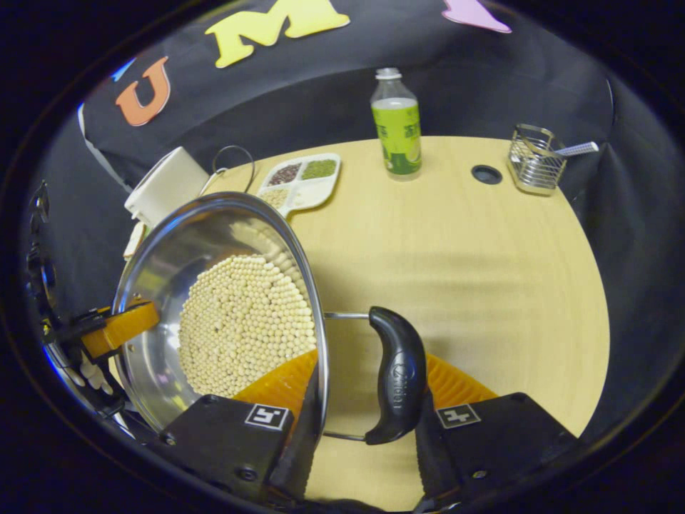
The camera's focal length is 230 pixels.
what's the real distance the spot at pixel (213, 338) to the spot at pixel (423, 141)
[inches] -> 20.1 in.
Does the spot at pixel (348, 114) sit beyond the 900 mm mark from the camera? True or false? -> False.
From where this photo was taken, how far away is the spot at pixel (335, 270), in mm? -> 295 mm.
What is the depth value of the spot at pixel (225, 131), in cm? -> 51.6 cm.
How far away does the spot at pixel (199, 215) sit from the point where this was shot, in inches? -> 7.2 in.
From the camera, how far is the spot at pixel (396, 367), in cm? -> 8.8 cm.
